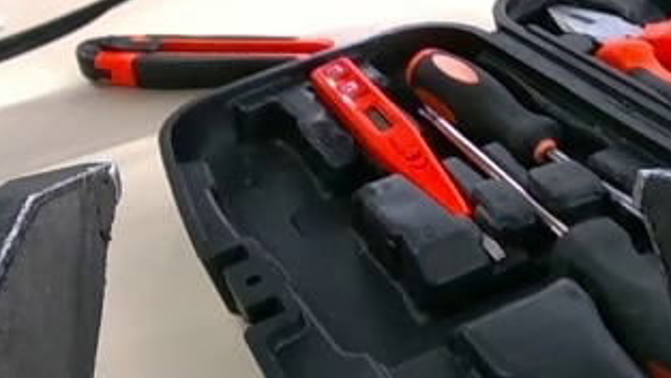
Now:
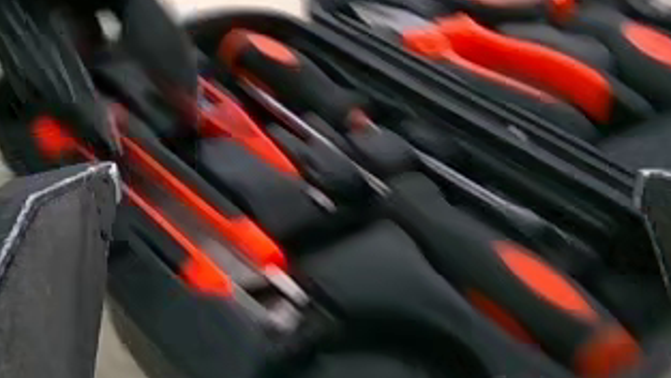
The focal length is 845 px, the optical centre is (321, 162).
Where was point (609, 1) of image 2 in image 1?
out of view
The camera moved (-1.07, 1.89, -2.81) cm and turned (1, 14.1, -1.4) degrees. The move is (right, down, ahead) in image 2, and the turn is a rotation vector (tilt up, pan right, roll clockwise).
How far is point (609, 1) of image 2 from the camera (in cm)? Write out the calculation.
In image 1: out of view, so can't triangulate
Depth ≈ 42.6 cm
